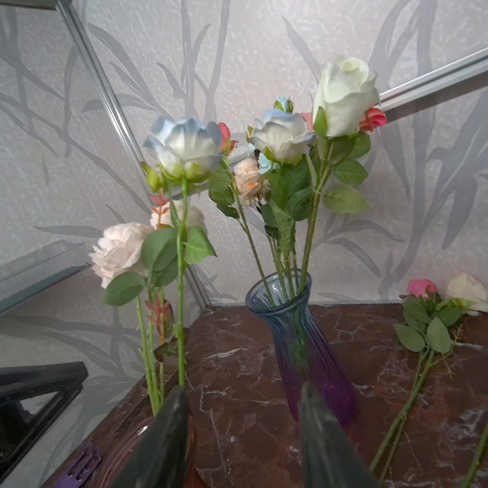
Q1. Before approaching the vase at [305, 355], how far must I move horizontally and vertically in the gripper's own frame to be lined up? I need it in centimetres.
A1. It's 10 cm right and 24 cm down in the gripper's frame.

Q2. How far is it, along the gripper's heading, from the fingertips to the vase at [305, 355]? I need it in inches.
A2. 9 in forward.

